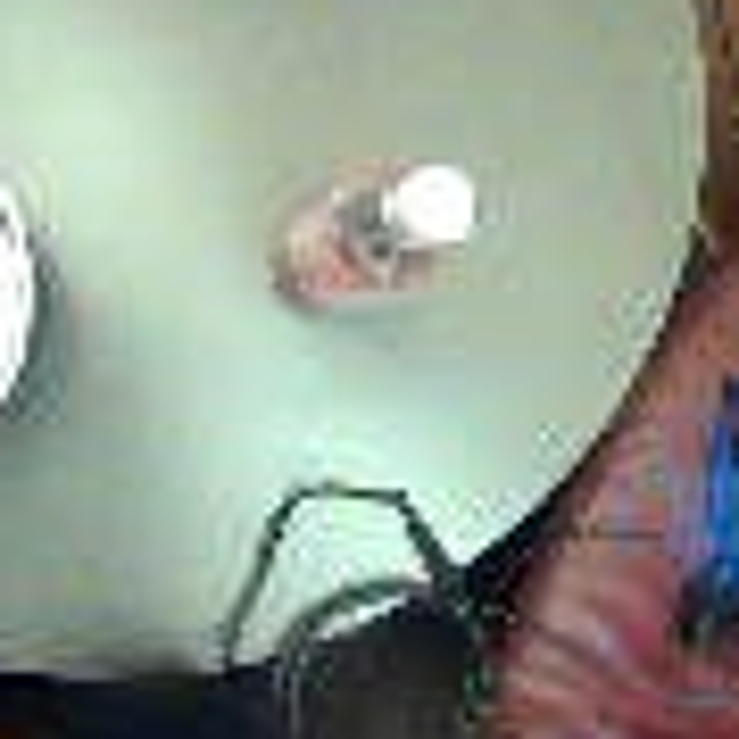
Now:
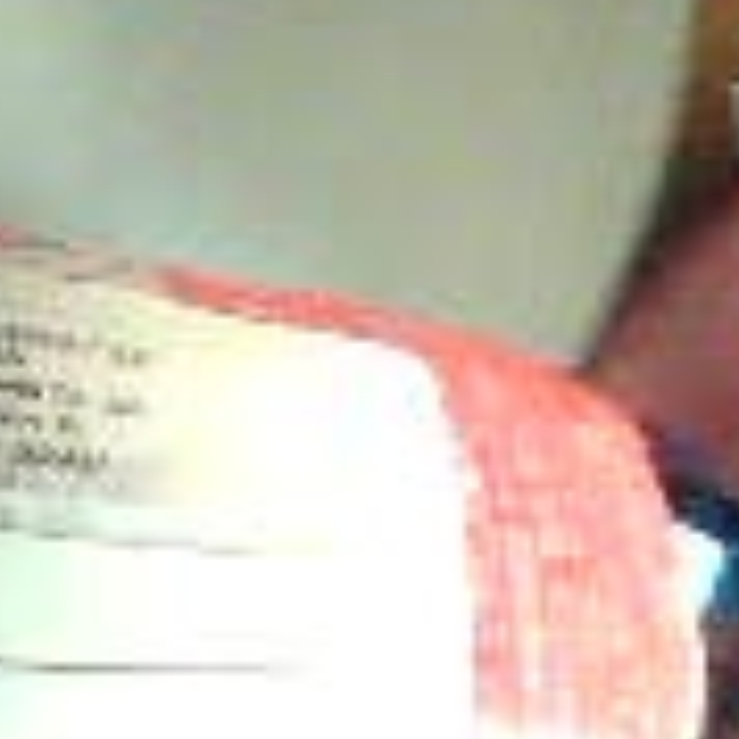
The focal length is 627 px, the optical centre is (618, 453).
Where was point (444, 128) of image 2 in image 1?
[514, 181]
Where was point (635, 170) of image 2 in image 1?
[676, 188]
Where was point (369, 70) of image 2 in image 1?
[453, 150]
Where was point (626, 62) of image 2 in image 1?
[651, 108]
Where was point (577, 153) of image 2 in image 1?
[622, 183]
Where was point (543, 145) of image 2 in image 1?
[593, 181]
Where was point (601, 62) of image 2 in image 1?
[629, 112]
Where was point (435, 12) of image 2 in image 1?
[492, 103]
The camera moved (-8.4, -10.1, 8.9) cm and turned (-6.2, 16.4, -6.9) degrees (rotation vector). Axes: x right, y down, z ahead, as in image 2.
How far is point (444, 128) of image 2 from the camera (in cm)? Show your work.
Match in image 1: (514, 181)
Lens distortion: too large to triangulate
Depth by eye ≈ 32.1 cm
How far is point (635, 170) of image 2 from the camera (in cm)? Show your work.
Match in image 1: (676, 188)
Lens distortion: too large to triangulate
Depth by eye ≈ 45.0 cm
